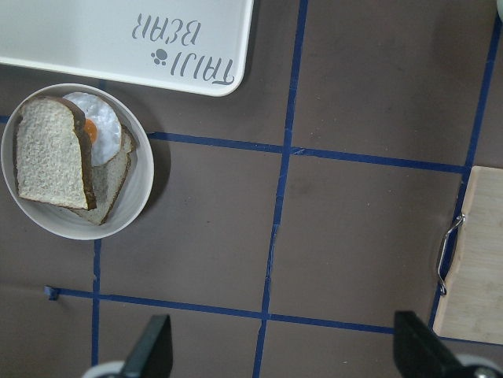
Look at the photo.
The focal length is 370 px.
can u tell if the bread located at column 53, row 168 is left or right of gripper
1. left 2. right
1.

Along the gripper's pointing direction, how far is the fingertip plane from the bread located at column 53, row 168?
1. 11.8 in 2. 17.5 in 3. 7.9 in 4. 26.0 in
1.

